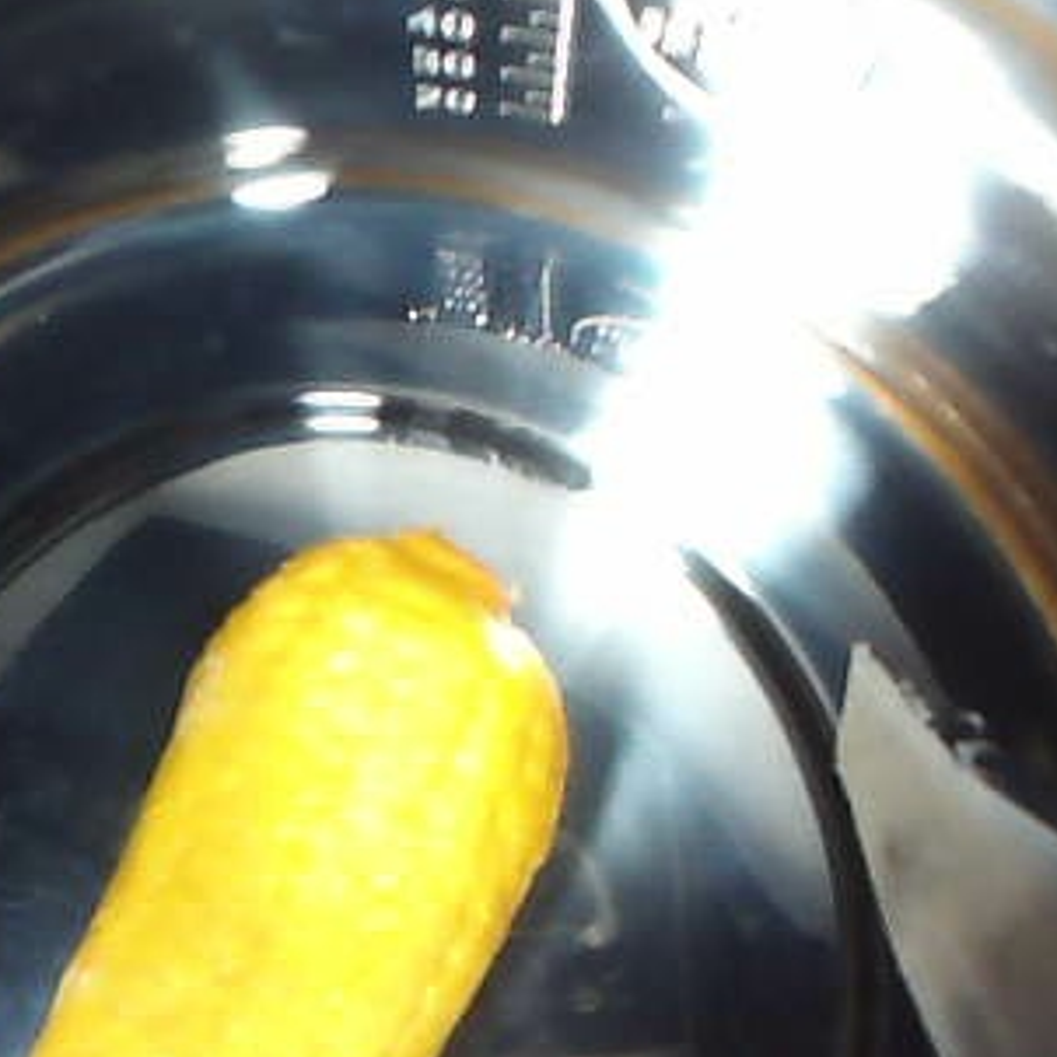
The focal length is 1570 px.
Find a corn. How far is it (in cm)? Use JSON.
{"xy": [344, 827], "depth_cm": 15.0}
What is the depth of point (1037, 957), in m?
0.106
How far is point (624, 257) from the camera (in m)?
0.195
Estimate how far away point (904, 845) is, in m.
0.122
